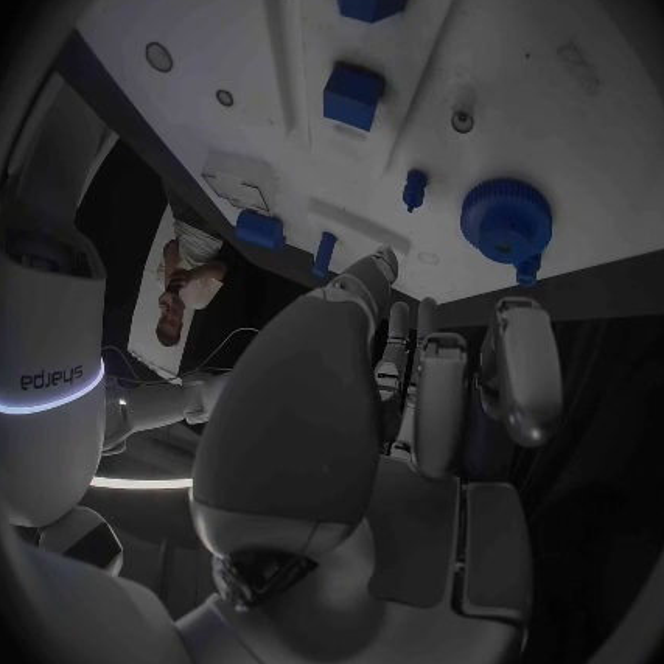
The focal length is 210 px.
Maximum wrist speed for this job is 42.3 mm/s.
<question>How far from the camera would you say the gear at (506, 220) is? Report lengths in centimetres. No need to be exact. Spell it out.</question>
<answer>nine centimetres</answer>
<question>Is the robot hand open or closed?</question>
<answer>Open</answer>
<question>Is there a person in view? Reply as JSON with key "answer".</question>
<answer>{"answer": "yes"}</answer>
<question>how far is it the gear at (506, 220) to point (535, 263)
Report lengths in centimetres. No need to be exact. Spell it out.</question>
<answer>five centimetres</answer>
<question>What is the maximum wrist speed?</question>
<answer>42.3 mm/s</answer>
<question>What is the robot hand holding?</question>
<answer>Nothing</answer>
